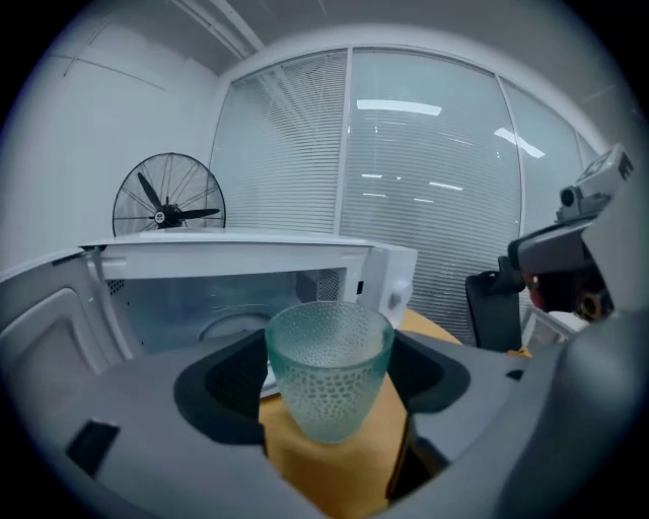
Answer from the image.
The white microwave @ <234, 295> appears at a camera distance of 36.3 centimeters.
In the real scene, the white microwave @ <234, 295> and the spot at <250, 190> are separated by 79.3 centimeters, point to point.
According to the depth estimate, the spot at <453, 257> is 65.1 centimeters from the camera.
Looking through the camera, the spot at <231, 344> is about 7.4 centimeters away.
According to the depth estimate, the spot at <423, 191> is 64.5 centimeters from the camera.
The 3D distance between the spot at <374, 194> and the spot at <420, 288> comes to 53.9 centimeters.
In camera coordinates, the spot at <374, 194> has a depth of 71.0 centimeters.
